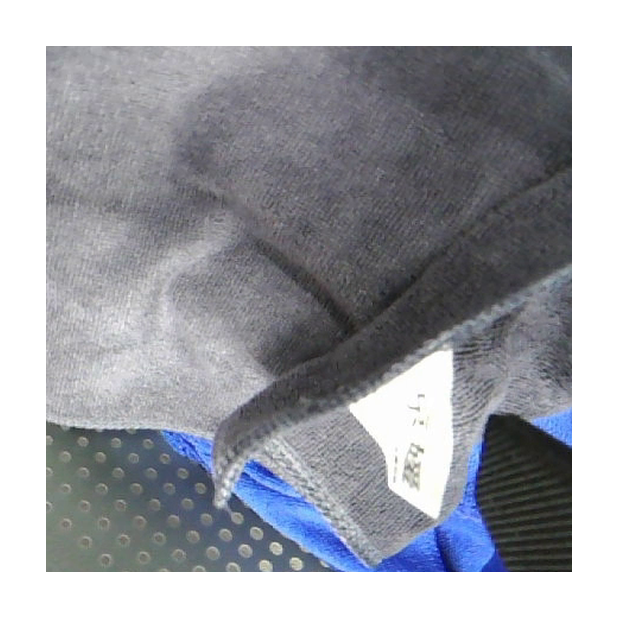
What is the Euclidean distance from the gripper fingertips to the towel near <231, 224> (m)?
~0.075 m
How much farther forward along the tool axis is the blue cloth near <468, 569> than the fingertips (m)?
~0.090 m
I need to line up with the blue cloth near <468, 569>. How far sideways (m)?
right 0.092 m
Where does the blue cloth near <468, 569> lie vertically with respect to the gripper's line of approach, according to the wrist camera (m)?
down 0.119 m
